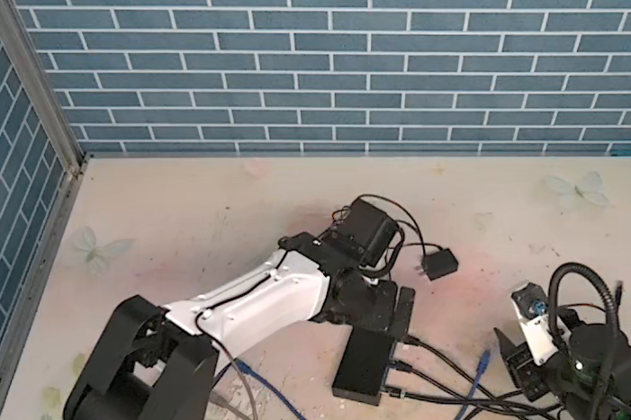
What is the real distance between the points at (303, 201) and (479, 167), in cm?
34.3
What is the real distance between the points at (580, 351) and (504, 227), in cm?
49.7
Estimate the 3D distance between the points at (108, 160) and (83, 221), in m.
0.157
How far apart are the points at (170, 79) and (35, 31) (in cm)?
22.0
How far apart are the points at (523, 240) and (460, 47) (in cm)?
34.0
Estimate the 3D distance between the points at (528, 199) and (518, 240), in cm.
10.4
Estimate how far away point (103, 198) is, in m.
1.190
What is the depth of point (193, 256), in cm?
109.9
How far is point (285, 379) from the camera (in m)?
0.950
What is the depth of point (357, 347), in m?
0.963
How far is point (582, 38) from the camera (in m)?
1.082
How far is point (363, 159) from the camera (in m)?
1.286
